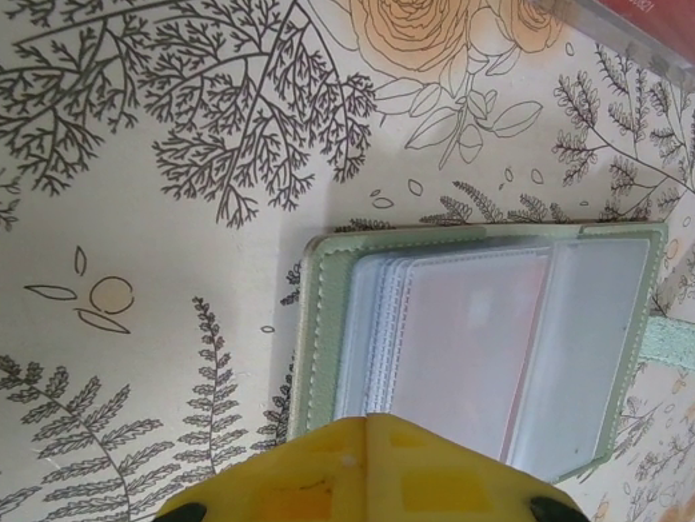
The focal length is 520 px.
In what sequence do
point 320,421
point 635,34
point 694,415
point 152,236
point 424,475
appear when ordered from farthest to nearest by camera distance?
point 694,415, point 635,34, point 320,421, point 152,236, point 424,475

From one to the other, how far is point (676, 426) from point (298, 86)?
0.292 metres

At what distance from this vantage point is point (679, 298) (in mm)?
237

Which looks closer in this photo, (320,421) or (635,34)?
(320,421)

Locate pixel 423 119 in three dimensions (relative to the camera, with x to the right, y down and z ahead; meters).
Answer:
(0.018, -0.034, 0.124)

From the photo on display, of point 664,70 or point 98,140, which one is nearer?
point 98,140

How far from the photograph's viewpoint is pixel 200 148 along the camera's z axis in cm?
9.6

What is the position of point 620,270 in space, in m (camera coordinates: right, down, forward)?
(0.097, 0.003, 0.181)

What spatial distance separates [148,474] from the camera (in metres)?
0.109

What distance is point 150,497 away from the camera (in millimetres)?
111

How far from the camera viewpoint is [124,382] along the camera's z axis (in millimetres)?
101

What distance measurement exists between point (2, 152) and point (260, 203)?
0.146 ft

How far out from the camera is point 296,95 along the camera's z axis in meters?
0.104

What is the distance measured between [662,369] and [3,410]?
266 mm

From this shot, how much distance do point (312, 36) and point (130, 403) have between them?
81 mm

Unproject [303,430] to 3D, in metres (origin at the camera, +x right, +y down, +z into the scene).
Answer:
(-0.010, 0.039, 0.119)

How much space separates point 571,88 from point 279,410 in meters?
0.123

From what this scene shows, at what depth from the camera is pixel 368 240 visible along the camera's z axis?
0.117 m

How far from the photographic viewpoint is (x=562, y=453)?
0.196 m

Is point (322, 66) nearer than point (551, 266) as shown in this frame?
Yes

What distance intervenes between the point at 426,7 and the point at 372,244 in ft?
0.179

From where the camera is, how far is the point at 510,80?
13.6cm

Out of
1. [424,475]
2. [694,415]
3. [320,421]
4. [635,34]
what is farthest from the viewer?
[694,415]
